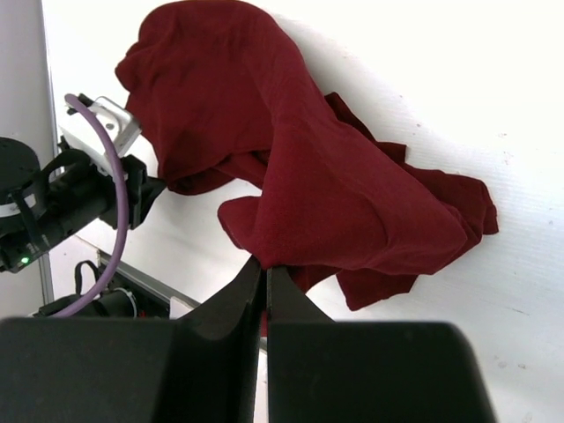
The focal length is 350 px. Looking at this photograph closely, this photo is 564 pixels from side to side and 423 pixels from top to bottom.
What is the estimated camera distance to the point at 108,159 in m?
0.315

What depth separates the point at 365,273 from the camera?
1.136 ft

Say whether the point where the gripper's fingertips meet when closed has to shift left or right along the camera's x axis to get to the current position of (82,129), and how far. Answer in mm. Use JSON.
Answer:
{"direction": "left", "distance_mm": 179}

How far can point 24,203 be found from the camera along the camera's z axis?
277 mm

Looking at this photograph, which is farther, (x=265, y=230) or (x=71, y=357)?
(x=265, y=230)

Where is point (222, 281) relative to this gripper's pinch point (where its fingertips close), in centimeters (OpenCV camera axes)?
(-7.8, 7.5, 33.7)

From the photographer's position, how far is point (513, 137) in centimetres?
26.6

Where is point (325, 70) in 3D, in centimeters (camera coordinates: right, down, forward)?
(4.2, -14.2, 33.6)

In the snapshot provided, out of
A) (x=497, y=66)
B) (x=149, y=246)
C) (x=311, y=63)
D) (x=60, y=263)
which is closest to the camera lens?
(x=497, y=66)

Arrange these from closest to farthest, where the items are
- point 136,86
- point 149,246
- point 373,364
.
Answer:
1. point 373,364
2. point 136,86
3. point 149,246

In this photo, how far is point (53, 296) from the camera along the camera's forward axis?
82.6 centimetres

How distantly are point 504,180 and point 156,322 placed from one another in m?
0.312

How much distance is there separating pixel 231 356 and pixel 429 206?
22.3 cm

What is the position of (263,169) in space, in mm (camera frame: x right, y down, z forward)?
(-20, -51, 377)

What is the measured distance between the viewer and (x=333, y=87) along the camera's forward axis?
0.335 meters

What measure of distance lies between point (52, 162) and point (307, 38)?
0.898 ft

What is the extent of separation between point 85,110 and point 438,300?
0.362 metres

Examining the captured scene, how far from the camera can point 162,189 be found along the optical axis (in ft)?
1.509

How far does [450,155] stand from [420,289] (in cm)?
13.0

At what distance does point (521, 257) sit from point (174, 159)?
1.272 ft

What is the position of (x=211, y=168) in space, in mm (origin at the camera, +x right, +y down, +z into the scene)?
(-86, -59, 423)

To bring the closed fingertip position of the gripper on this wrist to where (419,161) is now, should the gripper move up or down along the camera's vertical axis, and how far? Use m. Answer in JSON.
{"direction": "up", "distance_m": 0.066}

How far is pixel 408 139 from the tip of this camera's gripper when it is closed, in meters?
0.217

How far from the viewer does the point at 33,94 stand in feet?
2.294

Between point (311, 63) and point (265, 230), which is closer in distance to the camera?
point (265, 230)

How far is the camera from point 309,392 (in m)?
0.029

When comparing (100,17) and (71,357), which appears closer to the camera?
(71,357)
